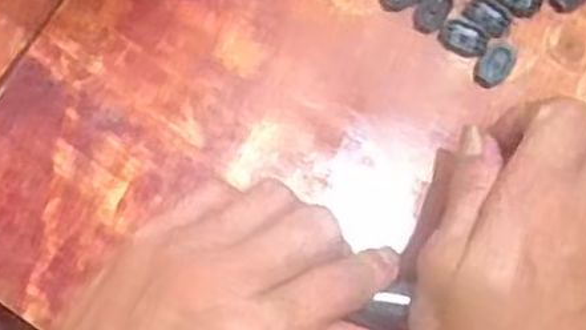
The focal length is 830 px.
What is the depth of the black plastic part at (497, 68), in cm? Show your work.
Endpoints: (509, 45), (479, 85)
Physical size ~ 2.3 cm
Size in pixels = sqrt((509 - 479)**2 + (85 - 45)**2) = 50 px
Distance = focal length * physical size / size in pixels = 830 * 2.3 / 50 = 38.2 cm
